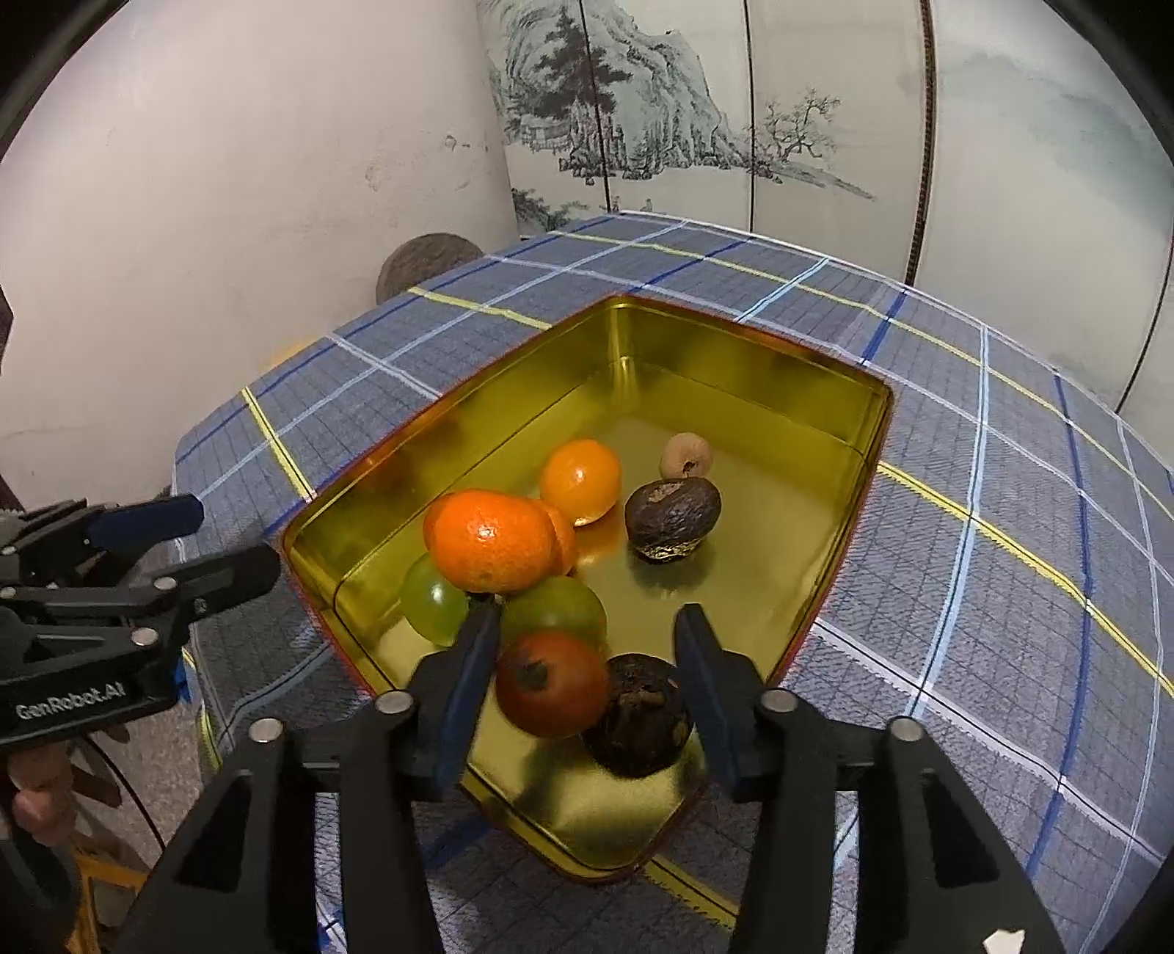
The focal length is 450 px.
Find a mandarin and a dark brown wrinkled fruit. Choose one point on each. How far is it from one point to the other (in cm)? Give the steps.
Mandarin: at (580, 475), depth: about 18.3 cm
Dark brown wrinkled fruit: at (670, 518), depth: about 16.5 cm
Offset in the image plane: about 3.7 cm
Depth offset = 18.3 - 16.5 = 1.8 cm
Distance = sqrt(offset in the image plane^2 + depth offset^2) = sqrt(3.7^2 + 1.8^2) = 4.1 cm
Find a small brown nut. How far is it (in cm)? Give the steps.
Pixel: (687, 455)
Edges: (661, 455), (712, 455)
Size in pixels = 712 - 661 = 51 px
Real size: about 2.3 cm
Depth = focal length * real size / size in pixels = 450 * 2.3 / 51 = 20.3 cm
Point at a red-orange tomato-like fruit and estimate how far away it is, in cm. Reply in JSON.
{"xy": [552, 680], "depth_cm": 10.6}
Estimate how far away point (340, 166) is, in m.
1.017
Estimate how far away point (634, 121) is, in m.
0.914
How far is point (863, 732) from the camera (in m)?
0.066
